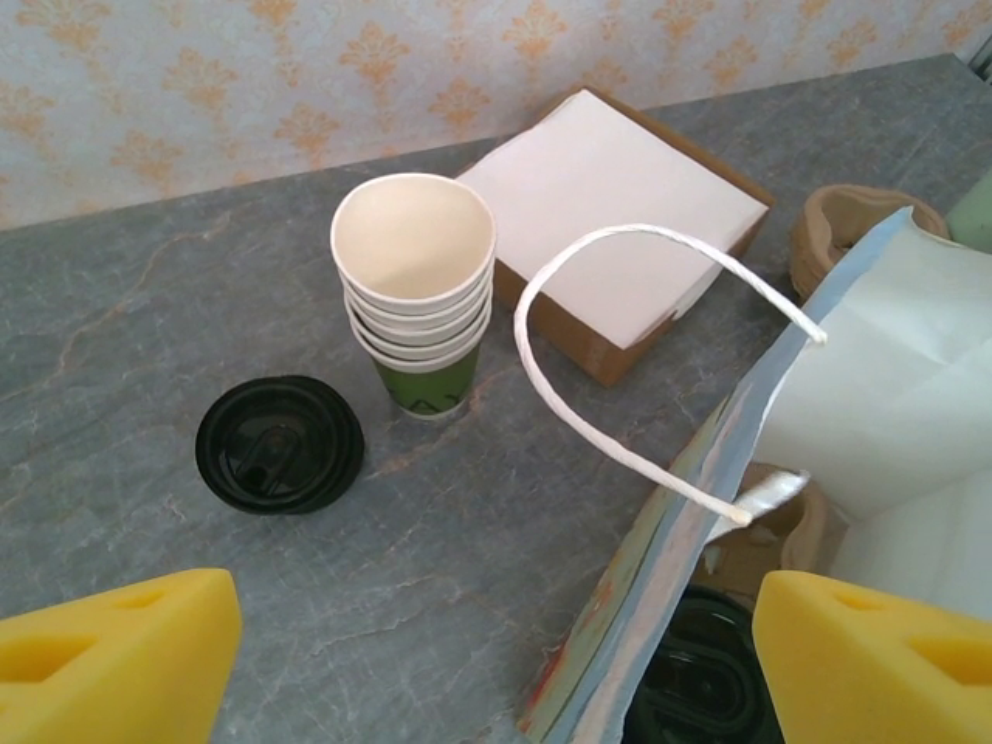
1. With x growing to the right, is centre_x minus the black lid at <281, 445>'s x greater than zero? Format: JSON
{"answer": "yes"}
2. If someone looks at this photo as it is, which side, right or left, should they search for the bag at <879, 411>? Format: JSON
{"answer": "right"}
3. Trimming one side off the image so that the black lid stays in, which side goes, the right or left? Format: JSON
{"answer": "right"}
